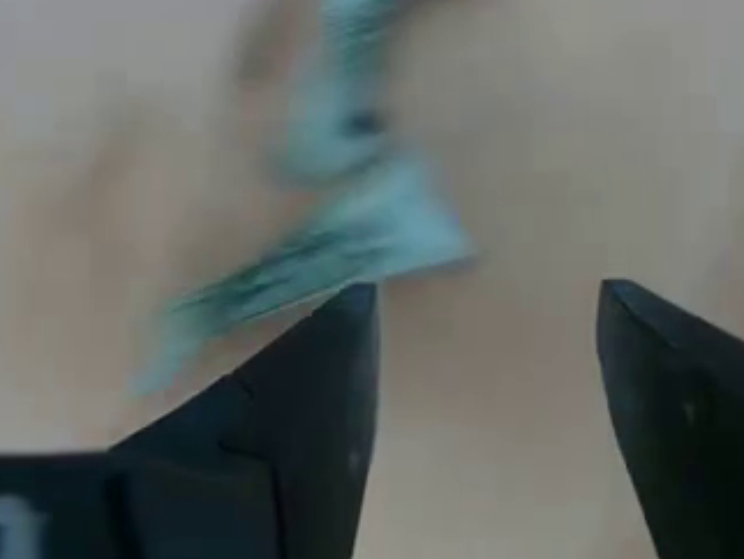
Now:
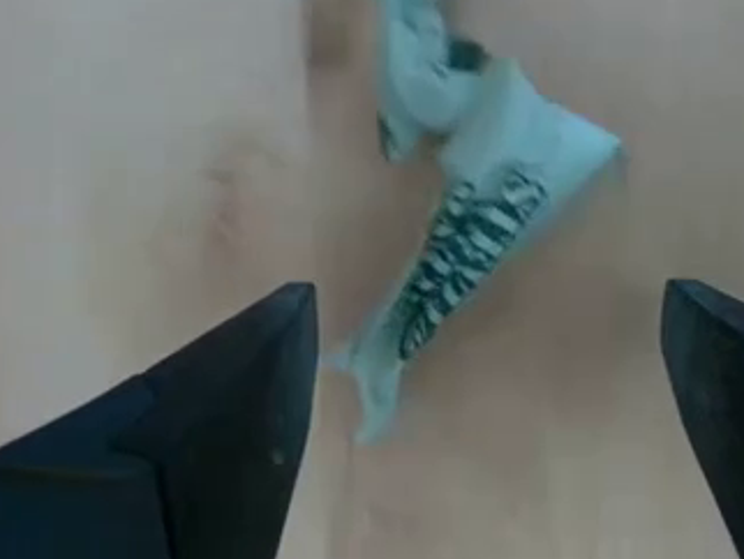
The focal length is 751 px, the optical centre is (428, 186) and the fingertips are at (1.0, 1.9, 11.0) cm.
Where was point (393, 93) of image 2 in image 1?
[293, 134]
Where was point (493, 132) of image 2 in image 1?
[362, 199]
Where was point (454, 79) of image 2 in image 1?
[348, 143]
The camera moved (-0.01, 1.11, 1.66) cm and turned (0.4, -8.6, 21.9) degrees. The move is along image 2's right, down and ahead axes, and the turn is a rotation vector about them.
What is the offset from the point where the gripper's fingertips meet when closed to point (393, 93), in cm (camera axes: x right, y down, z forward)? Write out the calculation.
Same point in image 1: (293, 134)
Lens distortion: small
Without the rotation = (293, 134) rotated by (-0.4, 8.6, -21.9) degrees = (396, 172)
Shift in y = 172 - 93 = 79 px
Pixels from centre = 172 - 186 = -14 px
Depth = (focal length * move down - pixels from centre * move ahead) / shift = (751 * 1.11 - (-14) * 1.66) / 79 = (833.61 - (-23.24)) / 79 = 856.85 / 79 = 10.8 cm
Right of the camera = (x - centre x) * depth / focal length = (393 - 428) * 10.8 / 751 = -0.5 cm
Down from the camera = (y - centre y) * depth / focal length = (93 - 186) * 10.8 / 751 = -1.3 cm
Offset = (right, down, depth) - fingertips = (-0.5, -1.3, 10.8) - (1.0, 1.9, 11.0) = (-1.5, -3.2, -0.2) cm
Between the fingers? no
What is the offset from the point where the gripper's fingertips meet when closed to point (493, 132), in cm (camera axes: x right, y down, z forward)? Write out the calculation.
Same point in image 1: (362, 199)
Lens distortion: small
Without the rotation = (362, 199) rotated by (-0.4, 8.6, -21.9) degrees = (483, 206)
Shift in y = 206 - 132 = 74 px
Pixels from centre = 206 - 186 = 20 px
Depth = (focal length * move down - pixels from centre * move ahead) / shift = (751 * 1.11 - 20 * 1.66) / 74 = (833.61 - 33.2) / 74 = 800.41 / 74 = 10.8 cm
Right of the camera = (x - centre x) * depth / focal length = (493 - 428) * 10.8 / 751 = 0.9 cm
Down from the camera = (y - centre y) * depth / focal length = (132 - 186) * 10.8 / 751 = -0.8 cm
Offset = (right, down, depth) - fingertips = (0.9, -0.8, 10.8) - (1.0, 1.9, 11.0) = (-0.1, -2.7, -0.2) cm
Between the fingers? no
